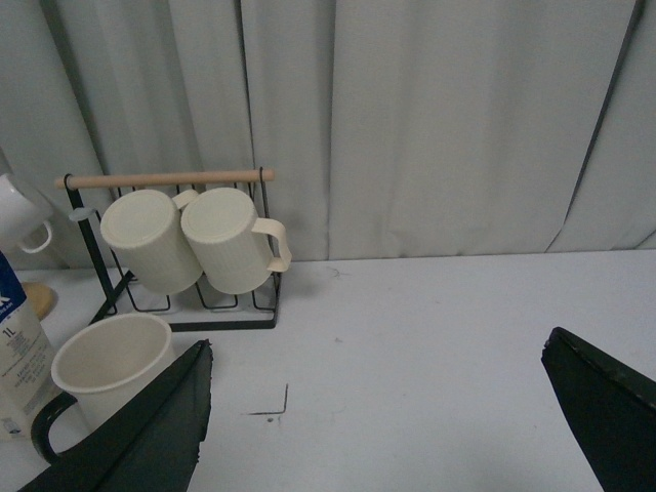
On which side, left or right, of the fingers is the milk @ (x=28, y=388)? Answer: left
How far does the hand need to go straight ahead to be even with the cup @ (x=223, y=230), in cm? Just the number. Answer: 27.6
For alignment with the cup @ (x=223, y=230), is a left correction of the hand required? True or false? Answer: true
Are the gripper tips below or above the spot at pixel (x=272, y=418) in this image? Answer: above
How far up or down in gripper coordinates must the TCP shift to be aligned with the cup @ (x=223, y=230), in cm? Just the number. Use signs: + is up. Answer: -11.0
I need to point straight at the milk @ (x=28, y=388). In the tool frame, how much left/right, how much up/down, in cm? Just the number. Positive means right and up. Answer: -26.7, -20.7
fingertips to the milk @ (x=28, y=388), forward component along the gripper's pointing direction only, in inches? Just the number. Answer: 6.5
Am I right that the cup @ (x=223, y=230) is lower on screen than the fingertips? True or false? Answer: false
